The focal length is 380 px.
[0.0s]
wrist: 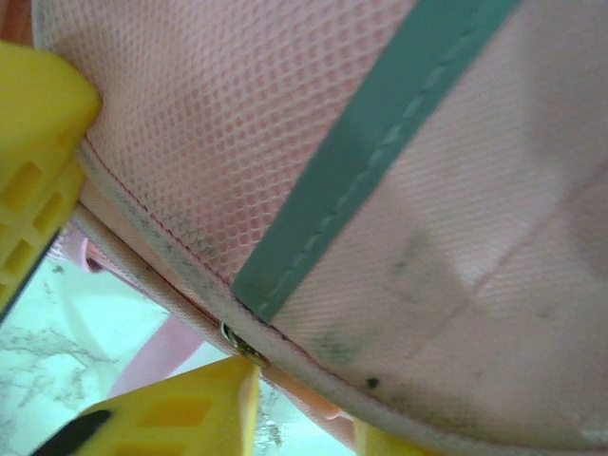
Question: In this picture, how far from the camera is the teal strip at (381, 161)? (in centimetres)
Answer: ~6.1 cm

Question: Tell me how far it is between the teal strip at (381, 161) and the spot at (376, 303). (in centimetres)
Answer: ~2.6 cm

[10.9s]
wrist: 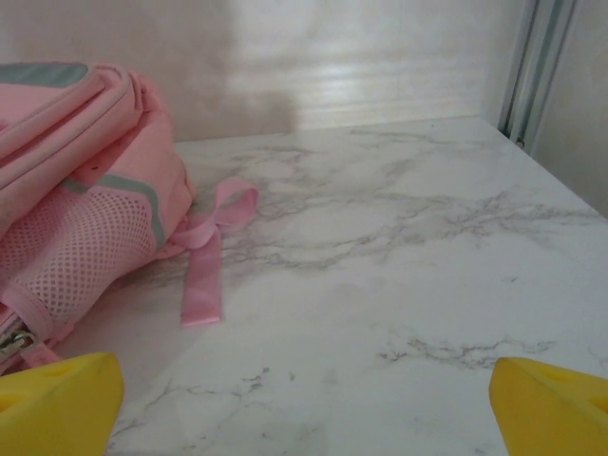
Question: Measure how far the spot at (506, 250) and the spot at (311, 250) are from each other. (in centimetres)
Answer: ~14.5 cm

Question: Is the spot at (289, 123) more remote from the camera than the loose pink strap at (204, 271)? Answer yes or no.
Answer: yes

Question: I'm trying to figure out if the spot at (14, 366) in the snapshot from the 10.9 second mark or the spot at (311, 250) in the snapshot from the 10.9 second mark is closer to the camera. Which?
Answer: the spot at (14, 366) in the snapshot from the 10.9 second mark

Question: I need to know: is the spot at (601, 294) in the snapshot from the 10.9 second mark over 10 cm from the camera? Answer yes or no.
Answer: yes

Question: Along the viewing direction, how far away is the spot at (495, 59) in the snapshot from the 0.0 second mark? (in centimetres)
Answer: ~5.5 cm

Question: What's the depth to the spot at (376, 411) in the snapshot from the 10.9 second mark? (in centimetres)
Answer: ~18.5 cm

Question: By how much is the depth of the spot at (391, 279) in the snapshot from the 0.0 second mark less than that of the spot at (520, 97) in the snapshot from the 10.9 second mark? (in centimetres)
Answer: 38.2 cm

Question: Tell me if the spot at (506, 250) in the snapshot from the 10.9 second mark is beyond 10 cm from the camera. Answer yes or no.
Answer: yes

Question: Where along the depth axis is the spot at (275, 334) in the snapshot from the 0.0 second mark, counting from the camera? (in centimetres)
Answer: ~7.3 cm

